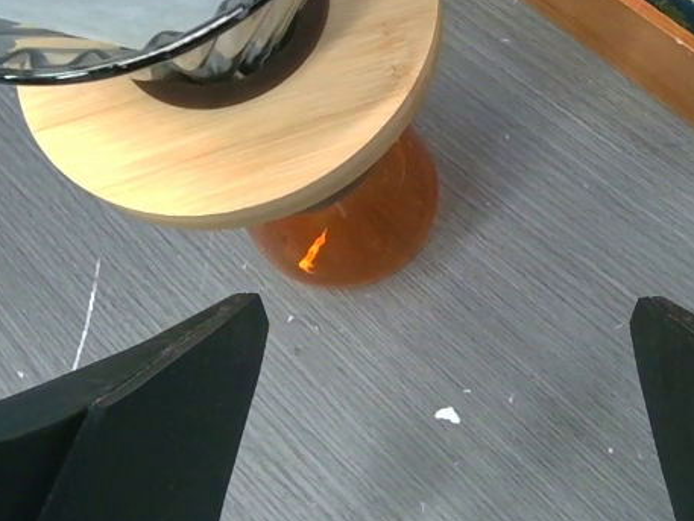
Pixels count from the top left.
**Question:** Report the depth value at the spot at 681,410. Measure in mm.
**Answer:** 112

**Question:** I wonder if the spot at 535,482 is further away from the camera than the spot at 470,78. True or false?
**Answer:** False

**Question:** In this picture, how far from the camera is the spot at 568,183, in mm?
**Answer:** 290

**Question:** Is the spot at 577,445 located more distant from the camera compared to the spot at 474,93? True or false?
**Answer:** False

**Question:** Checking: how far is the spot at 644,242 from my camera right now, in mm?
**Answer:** 274

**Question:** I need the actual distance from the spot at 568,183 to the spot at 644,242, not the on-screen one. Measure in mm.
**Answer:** 44

